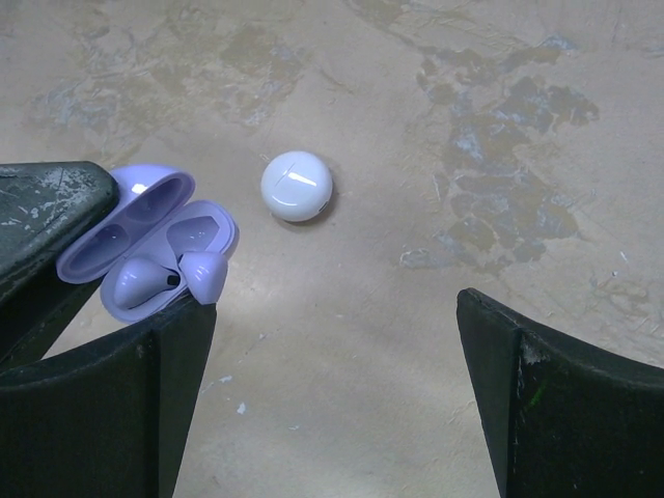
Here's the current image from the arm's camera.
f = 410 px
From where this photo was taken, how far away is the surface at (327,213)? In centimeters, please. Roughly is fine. 29
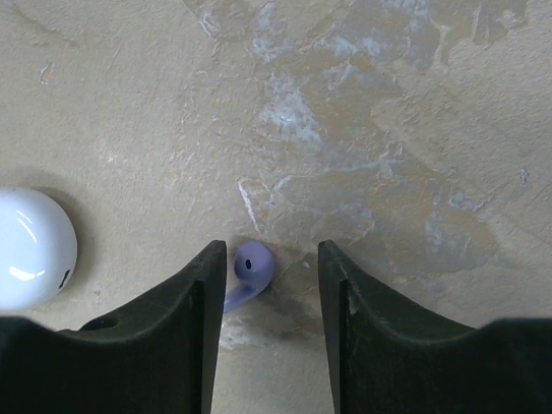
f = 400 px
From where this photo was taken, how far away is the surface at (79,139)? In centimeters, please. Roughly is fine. 17
